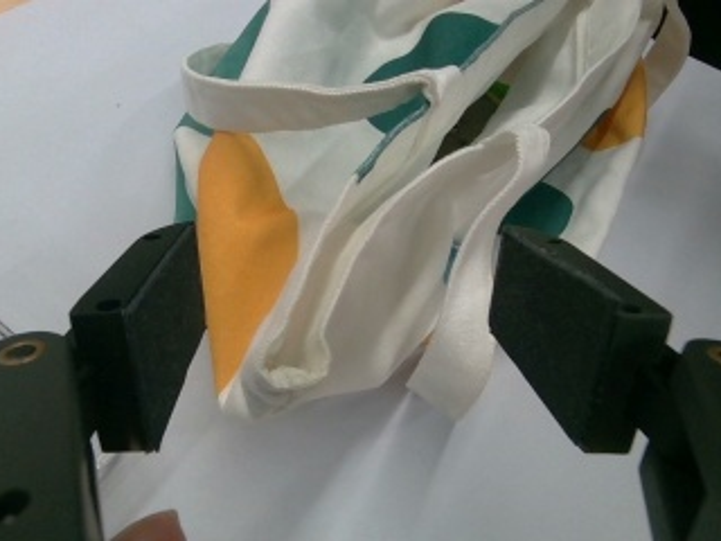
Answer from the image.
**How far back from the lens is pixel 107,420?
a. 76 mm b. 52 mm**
a

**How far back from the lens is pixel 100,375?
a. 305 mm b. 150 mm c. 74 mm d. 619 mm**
c

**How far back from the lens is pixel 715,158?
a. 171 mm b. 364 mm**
b

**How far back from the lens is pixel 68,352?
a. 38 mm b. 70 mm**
b

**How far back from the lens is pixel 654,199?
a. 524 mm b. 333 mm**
b

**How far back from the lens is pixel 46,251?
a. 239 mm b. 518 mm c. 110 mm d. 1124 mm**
a

